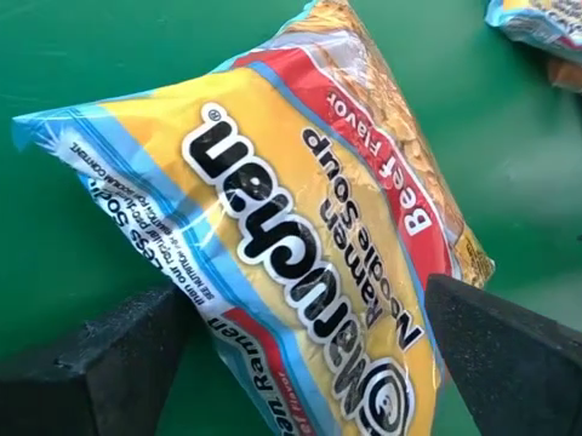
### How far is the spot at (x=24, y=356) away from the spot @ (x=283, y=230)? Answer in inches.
2.0 in.

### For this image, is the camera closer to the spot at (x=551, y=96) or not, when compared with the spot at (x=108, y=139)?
No.

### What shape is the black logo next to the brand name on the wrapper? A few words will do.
A round swirl

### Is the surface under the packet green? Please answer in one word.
Yes

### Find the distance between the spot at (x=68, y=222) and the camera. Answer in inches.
3.1 in.

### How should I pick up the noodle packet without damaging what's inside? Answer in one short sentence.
Grip it gently so the dry noodles don't get crushed.

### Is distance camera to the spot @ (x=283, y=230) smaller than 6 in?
Yes.

